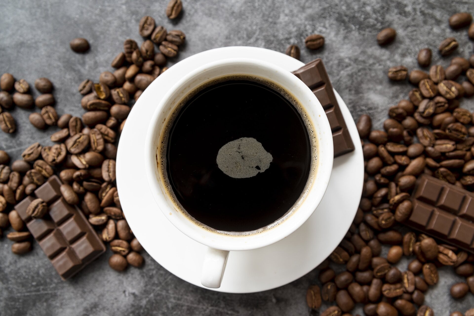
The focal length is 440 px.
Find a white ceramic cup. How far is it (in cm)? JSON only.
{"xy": [302, 204], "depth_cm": 21.8}
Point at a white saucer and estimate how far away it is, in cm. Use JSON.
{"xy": [239, 263], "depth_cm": 25.0}
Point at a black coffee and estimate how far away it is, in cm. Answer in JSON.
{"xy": [237, 155], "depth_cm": 23.1}
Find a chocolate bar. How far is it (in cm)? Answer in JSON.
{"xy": [62, 230], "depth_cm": 29.2}
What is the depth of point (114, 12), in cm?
30.6
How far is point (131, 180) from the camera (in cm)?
24.8
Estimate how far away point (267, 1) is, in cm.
30.3
